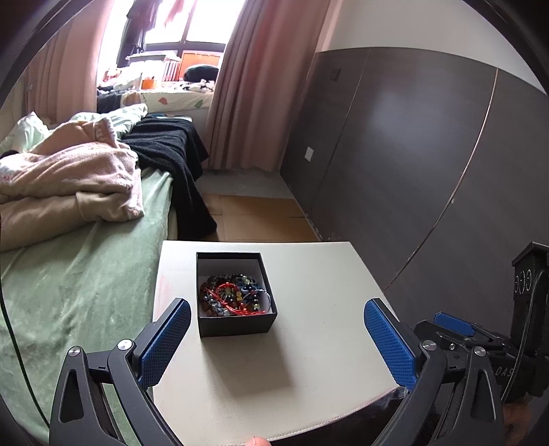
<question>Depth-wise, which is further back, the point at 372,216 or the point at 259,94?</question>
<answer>The point at 259,94.</answer>
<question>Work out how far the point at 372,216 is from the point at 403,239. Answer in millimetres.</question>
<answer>200 mm.</answer>
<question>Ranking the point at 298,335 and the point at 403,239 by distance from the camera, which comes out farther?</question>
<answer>The point at 403,239.</answer>
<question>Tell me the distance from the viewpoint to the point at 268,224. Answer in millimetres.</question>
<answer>1264 mm.</answer>
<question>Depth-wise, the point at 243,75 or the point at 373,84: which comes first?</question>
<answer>The point at 373,84.</answer>
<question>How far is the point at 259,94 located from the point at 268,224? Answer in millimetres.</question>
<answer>967 mm.</answer>
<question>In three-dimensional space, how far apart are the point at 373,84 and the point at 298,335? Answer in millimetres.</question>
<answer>1109 mm.</answer>
